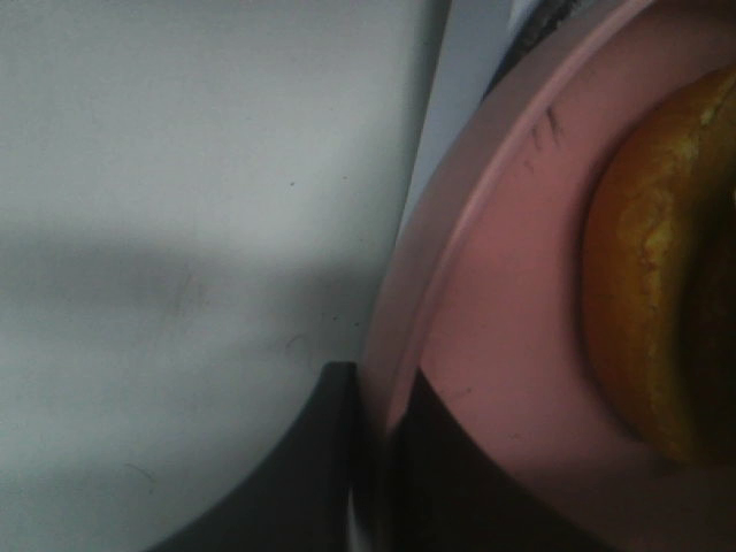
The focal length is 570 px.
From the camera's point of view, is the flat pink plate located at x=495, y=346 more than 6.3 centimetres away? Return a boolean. True
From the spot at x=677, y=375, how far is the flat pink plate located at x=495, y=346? Approximately 4.0 centimetres.
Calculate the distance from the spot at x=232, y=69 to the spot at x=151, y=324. Approximately 7.5 centimetres.
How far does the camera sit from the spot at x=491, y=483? Approximately 7.4 centimetres.
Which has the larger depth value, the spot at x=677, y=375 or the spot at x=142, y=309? The spot at x=142, y=309.
